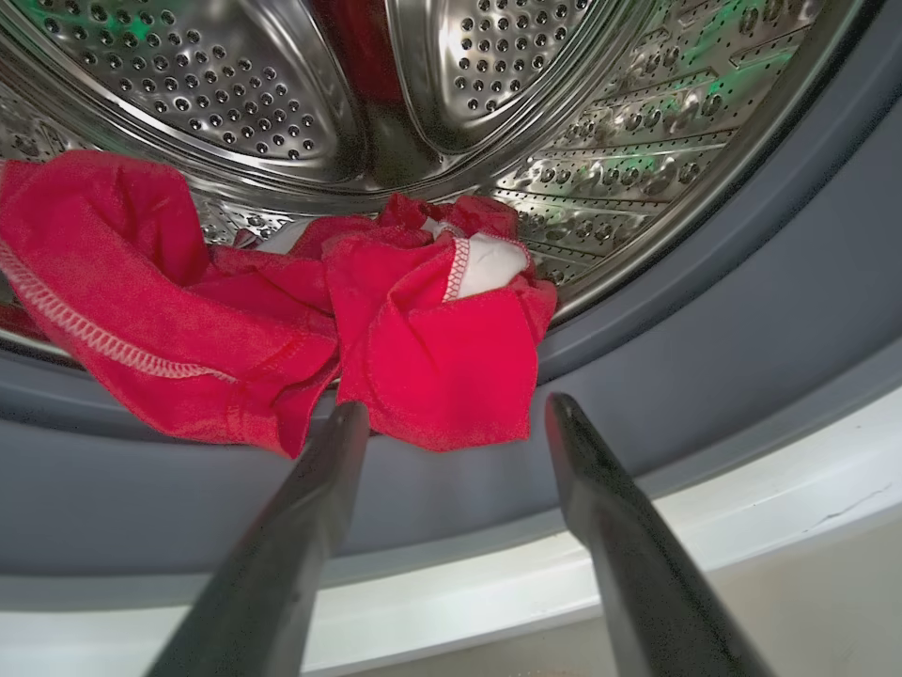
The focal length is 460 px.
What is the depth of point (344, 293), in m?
0.18
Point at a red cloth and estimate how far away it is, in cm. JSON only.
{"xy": [205, 327], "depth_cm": 15.2}
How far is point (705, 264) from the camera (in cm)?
15.2
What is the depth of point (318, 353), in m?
0.17
